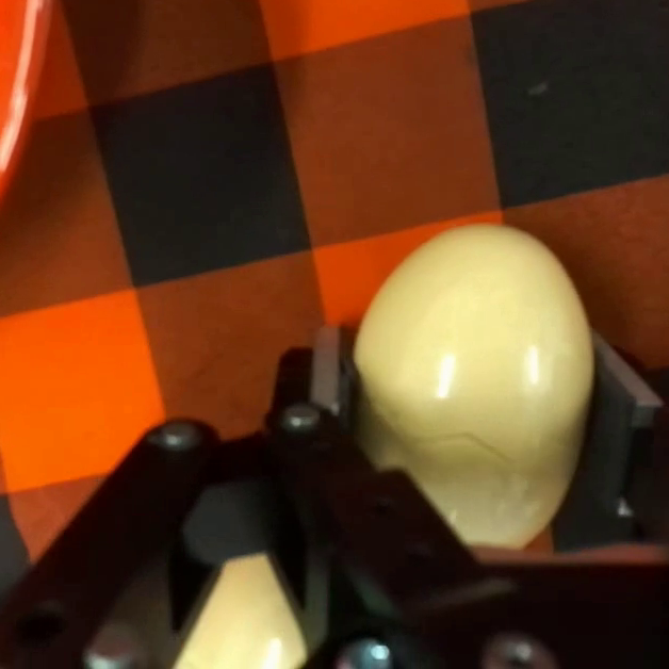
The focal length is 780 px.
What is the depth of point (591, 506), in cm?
17.1
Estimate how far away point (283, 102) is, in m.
0.16
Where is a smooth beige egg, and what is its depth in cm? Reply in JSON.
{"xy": [475, 331], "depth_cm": 13.9}
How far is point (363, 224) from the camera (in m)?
0.16
